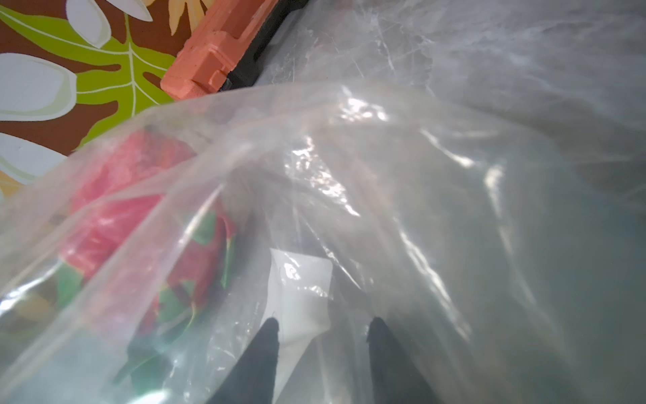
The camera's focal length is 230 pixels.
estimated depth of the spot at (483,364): 8 cm
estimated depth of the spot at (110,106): 36 cm
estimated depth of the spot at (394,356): 7 cm
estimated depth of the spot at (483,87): 12 cm
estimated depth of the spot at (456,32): 15 cm
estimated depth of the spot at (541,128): 10 cm
